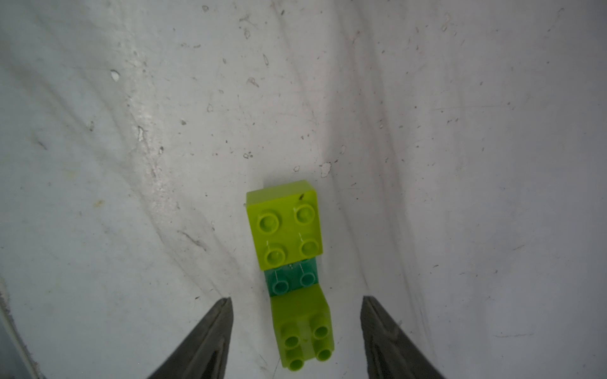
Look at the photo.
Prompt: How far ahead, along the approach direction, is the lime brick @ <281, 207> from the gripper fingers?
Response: 18 mm from the fingertips.

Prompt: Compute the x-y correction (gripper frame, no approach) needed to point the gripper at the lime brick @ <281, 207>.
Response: The gripper should go 8 mm to the left and 39 mm up.

